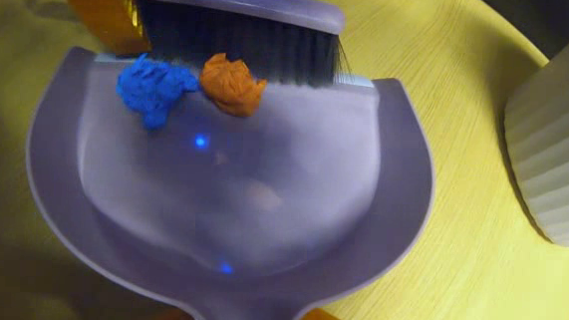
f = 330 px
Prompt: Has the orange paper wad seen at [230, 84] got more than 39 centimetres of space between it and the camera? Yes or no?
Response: no

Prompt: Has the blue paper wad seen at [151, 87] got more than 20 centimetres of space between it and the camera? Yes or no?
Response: no

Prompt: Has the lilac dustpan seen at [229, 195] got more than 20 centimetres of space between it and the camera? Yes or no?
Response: no

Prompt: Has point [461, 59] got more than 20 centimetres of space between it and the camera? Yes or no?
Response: yes

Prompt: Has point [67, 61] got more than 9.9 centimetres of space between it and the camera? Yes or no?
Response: yes

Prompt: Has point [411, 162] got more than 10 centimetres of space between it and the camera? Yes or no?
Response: yes

